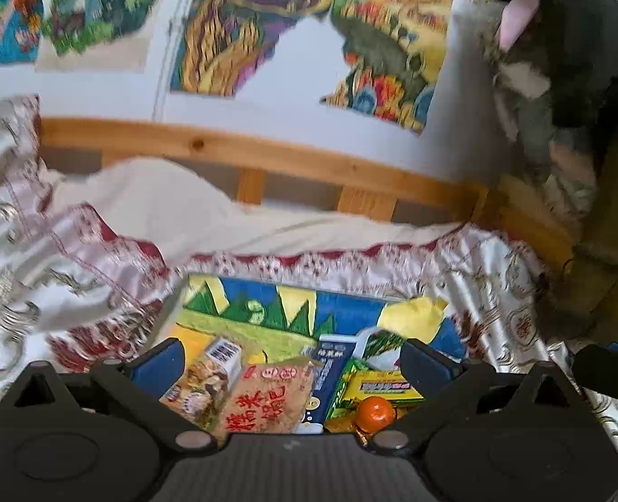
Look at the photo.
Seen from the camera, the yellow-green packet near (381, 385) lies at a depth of 31.5 centimetres.
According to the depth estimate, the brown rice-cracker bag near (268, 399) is 27.2 centimetres from the camera.
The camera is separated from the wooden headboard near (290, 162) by 58.6 centimetres.
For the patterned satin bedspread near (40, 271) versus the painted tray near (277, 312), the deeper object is the painted tray.
